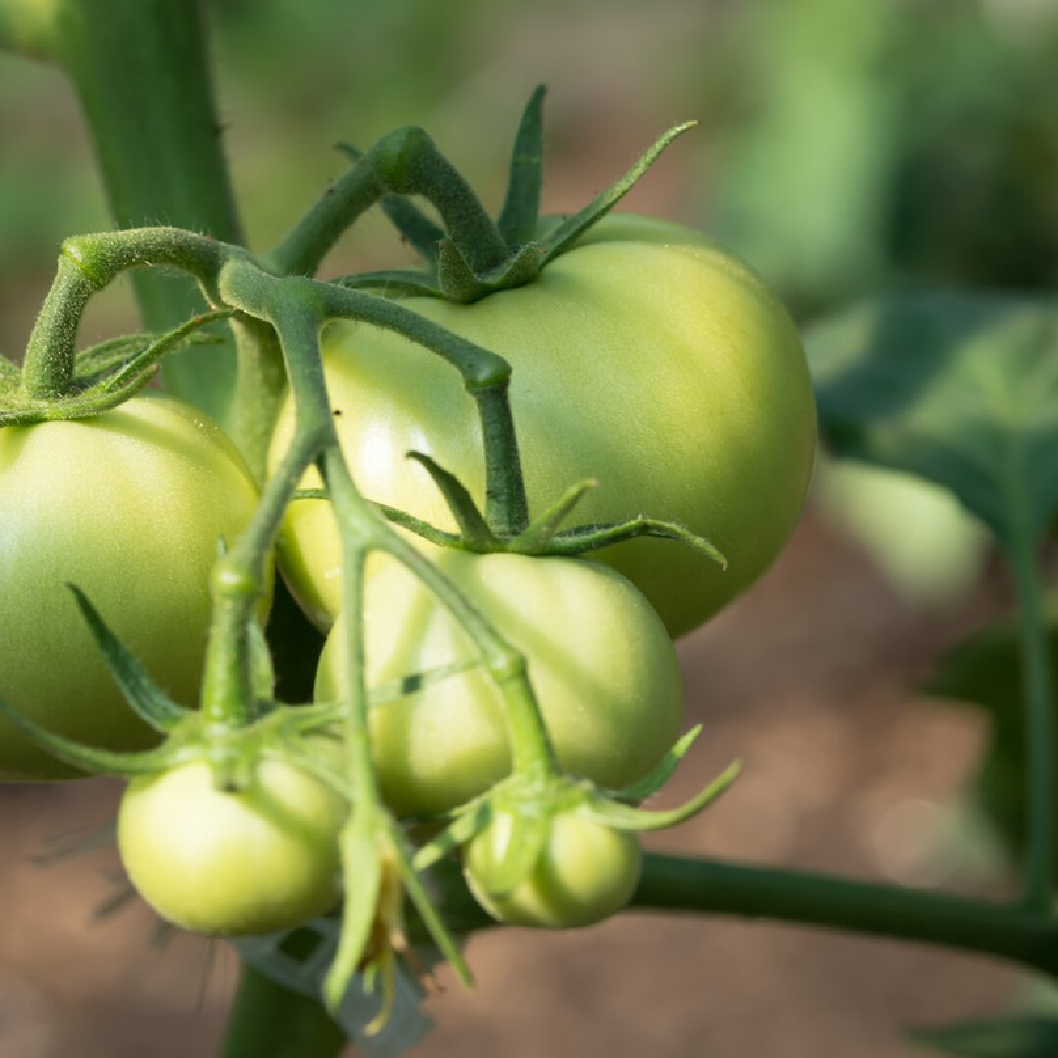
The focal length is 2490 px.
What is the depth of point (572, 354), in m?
0.38
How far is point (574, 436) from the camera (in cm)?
36.8
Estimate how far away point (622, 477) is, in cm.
37.0
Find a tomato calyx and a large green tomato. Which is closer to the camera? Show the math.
Tomato calyx: at (536, 528), depth ≈ 33.5 cm
Large green tomato: at (597, 410), depth ≈ 37.2 cm
Depths: 33.5 < 37.2
Answer: tomato calyx
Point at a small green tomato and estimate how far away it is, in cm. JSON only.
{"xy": [232, 847], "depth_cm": 30.6}
